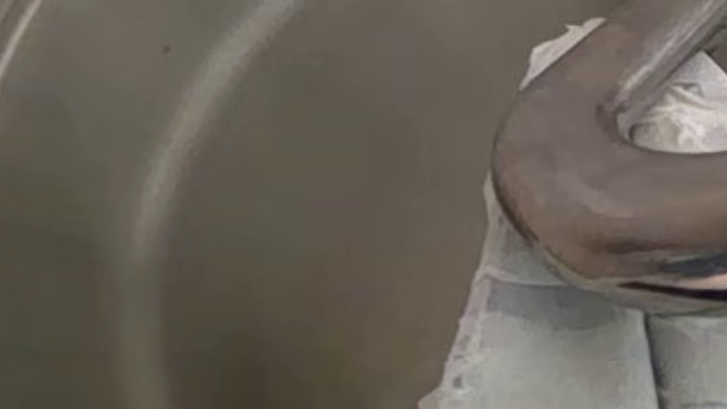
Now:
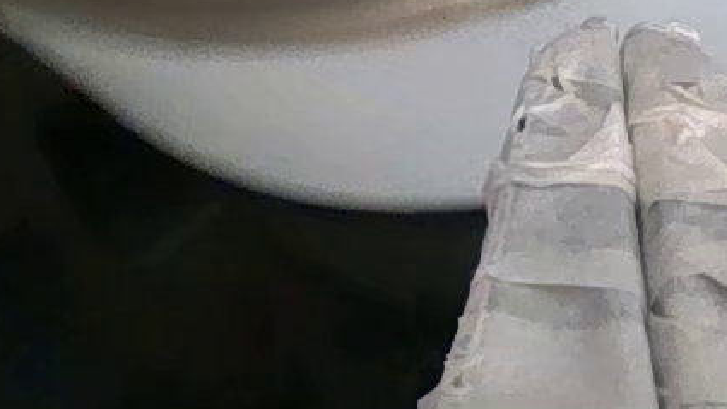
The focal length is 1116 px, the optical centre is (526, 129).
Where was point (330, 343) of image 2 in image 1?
out of view
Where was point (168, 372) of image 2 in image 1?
out of view
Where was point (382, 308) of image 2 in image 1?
out of view
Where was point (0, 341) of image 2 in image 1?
out of view
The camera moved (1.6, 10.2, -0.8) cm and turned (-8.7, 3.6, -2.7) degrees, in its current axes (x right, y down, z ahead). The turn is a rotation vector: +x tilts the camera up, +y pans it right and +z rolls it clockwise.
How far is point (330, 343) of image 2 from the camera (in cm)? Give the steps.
In image 1: out of view, so can't triangulate
Depth ≈ 29.0 cm
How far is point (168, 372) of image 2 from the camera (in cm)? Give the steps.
In image 1: out of view, so can't triangulate
Depth ≈ 29.4 cm
